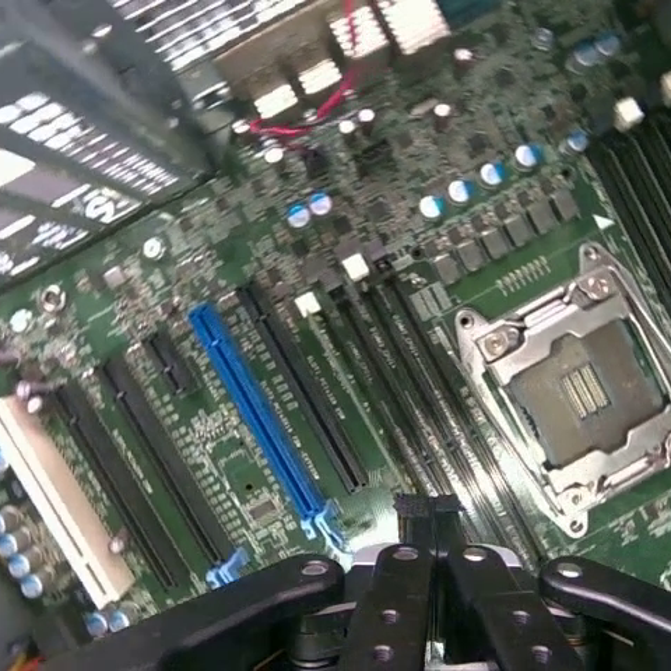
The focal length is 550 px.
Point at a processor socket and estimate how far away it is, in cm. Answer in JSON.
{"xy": [579, 376], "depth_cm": 21.7}
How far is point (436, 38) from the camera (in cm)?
18.3
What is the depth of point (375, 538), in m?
0.219
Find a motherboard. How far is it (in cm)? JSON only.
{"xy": [492, 290], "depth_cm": 21.7}
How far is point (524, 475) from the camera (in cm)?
21.9
